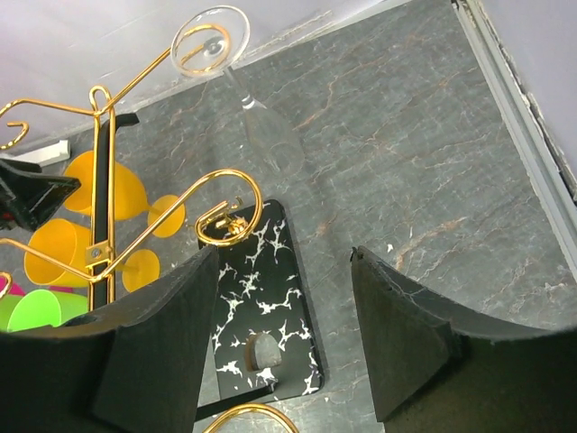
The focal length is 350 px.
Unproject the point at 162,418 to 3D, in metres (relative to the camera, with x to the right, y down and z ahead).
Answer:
(-0.030, 0.049, 0.084)

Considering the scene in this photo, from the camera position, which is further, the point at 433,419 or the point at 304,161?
the point at 304,161

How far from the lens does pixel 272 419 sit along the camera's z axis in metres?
0.446

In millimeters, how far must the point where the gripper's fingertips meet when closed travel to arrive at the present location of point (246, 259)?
357

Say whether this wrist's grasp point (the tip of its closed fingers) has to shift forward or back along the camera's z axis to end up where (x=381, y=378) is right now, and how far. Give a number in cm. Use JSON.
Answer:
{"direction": "back", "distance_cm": 4.7}

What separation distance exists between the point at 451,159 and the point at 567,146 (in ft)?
0.444

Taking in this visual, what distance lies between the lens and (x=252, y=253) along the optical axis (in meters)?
0.498

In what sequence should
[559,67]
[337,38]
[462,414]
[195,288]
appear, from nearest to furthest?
[462,414], [195,288], [559,67], [337,38]

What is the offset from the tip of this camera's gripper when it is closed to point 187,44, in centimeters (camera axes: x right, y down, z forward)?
(-8.3, -16.1, 14.2)

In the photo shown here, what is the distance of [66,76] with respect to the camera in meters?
0.595

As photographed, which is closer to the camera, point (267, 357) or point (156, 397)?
point (156, 397)

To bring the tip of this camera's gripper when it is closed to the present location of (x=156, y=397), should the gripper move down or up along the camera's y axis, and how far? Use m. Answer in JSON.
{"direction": "down", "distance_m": 0.024}

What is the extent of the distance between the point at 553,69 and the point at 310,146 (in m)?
0.316

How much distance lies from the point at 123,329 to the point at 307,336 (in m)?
0.402

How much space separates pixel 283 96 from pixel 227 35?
0.309 meters

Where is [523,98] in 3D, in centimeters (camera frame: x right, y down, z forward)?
(32.1, -16.2, 47.6)

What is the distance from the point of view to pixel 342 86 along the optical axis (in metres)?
0.551

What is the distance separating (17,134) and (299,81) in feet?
1.942

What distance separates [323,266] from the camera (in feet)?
1.576

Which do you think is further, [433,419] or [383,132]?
[383,132]

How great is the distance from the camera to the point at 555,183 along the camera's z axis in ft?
1.389

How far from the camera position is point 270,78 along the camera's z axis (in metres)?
0.602

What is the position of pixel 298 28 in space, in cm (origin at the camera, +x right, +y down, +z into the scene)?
(1.8, -32.2, 59.5)

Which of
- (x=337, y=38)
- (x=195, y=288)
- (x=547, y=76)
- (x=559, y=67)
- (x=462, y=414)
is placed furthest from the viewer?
(x=337, y=38)

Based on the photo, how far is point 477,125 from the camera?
0.466m

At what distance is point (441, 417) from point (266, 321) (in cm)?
41.1

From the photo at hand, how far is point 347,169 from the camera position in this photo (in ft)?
1.670
